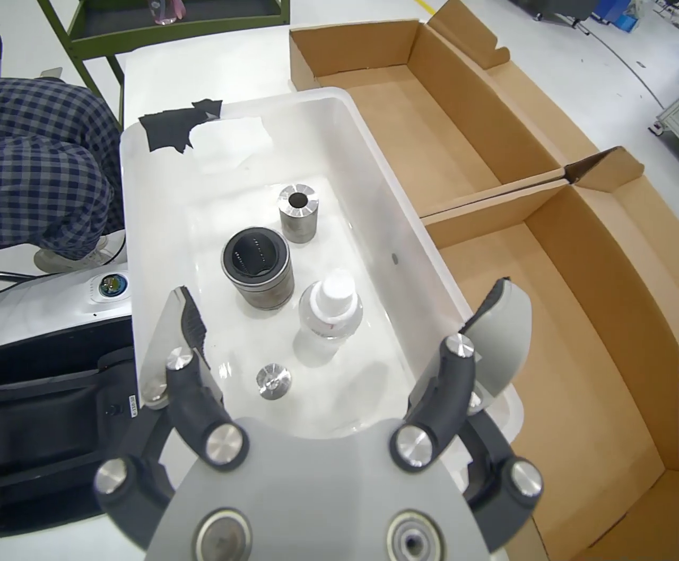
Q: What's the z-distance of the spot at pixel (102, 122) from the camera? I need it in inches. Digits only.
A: 18.6
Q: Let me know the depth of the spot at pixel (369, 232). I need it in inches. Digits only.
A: 9.8
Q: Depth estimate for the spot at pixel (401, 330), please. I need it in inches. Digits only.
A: 9.4
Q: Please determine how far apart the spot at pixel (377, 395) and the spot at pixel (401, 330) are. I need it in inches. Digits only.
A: 2.4
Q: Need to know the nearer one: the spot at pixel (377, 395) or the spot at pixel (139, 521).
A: spot at pixel (139, 521)
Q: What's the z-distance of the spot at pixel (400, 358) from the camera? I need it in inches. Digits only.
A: 9.3
